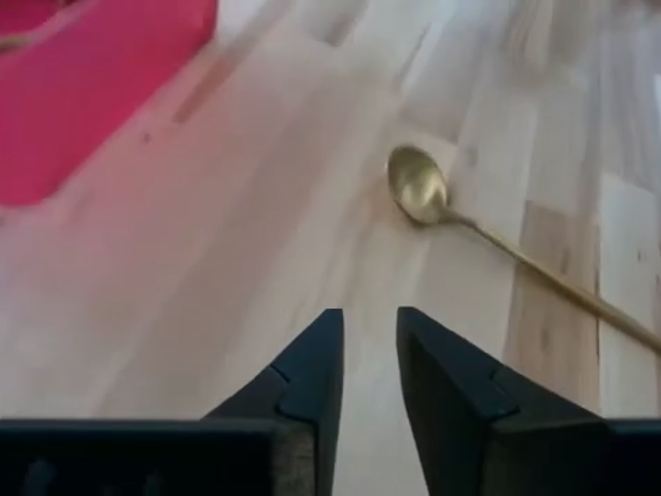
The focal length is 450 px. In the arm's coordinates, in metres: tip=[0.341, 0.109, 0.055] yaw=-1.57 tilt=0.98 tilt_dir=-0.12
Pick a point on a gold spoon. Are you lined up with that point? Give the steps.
Gold spoon: at (419, 190)
Going straight down, the gripper lands at: (330, 407)
Error right in the picture ~ 0.040 m
Error up in the picture ~ 0.100 m
Picture right, in the arm's axes = (cos(yaw), sin(yaw)) = (cos(-1.57), sin(-1.57)) = (0.001, -1.000)
Picture up, in the arm's axes = (-sin(yaw), cos(yaw)) = (1.000, 0.001)
Move = error right * picture right + error up * picture up = 0.040 * (0.001, -1.000) + 0.100 * (1.000, 0.001) = (0.100, -0.040) m
Goal = tip + move = (0.341, 0.109) + (0.100, -0.040) = (0.441, 0.069) m
Length of the move = sqrt(0.100**2 + (-0.040)**2) = 0.108 m
Lined up (within 0.02 m)? 0.108 >= 0.02, so no
